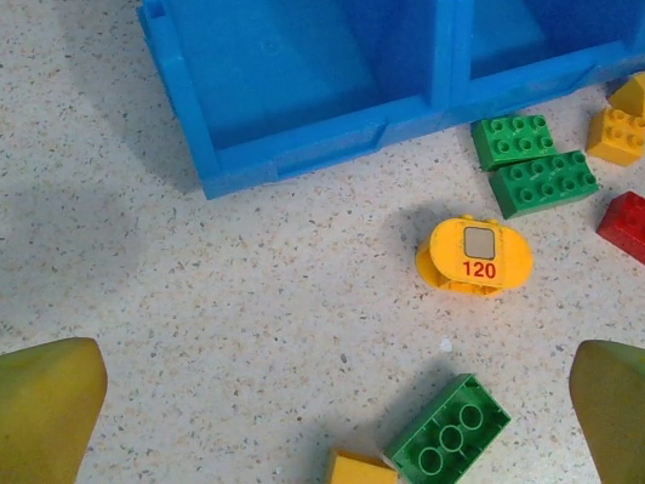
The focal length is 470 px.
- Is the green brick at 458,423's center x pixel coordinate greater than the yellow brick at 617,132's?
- no
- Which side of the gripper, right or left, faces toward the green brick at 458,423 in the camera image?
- right
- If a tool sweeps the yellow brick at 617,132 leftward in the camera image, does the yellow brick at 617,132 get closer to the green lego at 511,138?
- yes
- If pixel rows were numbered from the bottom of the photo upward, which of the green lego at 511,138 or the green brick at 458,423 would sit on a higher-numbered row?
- the green lego
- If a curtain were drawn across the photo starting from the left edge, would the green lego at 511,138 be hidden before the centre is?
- no
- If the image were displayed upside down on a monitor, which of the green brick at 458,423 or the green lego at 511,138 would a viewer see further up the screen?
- the green brick
